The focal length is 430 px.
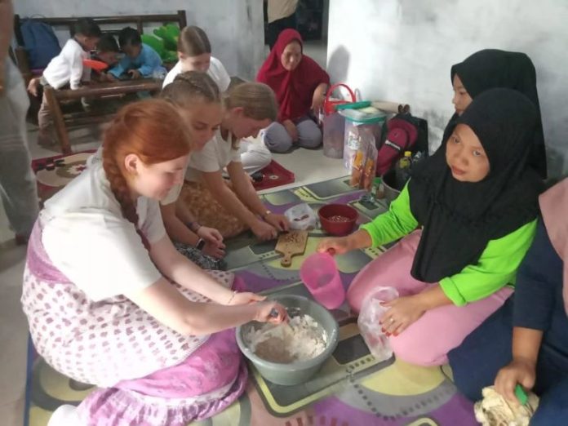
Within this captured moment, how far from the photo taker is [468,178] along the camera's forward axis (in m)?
1.06

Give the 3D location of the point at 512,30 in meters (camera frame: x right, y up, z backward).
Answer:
(0.91, 0.72, -1.71)

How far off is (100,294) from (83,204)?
180 mm

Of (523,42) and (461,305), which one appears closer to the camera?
(461,305)

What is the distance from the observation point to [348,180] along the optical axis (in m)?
2.31

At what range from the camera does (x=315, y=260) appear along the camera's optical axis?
1377 millimetres

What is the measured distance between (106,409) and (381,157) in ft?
5.59

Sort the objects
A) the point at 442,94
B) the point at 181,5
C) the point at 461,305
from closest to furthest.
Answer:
1. the point at 461,305
2. the point at 442,94
3. the point at 181,5

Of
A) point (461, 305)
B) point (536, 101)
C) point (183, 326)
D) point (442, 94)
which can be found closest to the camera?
point (183, 326)

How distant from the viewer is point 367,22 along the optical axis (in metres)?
2.51

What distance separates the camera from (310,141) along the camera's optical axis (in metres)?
2.73

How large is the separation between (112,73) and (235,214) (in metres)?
2.21

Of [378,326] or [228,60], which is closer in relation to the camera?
[378,326]

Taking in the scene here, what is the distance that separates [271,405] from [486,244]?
26.9 inches

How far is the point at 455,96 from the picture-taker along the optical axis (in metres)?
1.61

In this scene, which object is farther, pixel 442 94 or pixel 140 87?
pixel 140 87

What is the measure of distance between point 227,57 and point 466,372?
12.5 ft

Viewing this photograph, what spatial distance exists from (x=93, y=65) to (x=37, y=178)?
4.02 feet

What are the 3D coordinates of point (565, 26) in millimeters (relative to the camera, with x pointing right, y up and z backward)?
(995, 660, -1526)

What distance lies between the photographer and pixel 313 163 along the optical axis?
2.55 meters

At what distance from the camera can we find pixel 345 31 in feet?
8.88

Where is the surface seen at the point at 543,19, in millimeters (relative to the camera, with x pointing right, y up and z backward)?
(959, 714, -1596)

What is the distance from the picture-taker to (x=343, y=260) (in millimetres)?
1667
